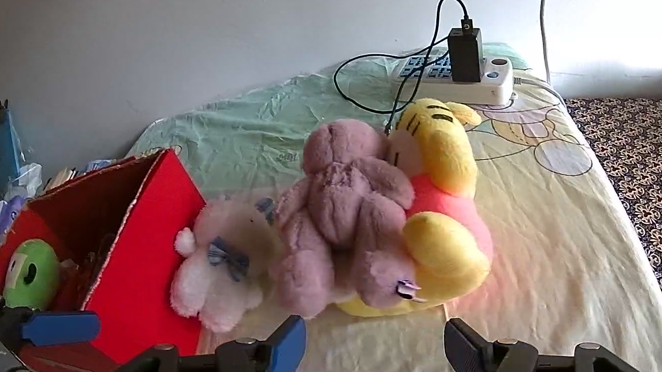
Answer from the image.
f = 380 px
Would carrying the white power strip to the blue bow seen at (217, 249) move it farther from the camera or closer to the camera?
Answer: closer
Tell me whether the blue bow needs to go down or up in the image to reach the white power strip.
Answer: up
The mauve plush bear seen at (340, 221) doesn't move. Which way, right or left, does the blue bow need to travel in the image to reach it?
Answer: right
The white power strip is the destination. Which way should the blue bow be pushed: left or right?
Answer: right
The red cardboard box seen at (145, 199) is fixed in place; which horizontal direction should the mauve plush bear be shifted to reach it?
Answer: left
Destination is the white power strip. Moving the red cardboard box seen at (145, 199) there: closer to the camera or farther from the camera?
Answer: farther
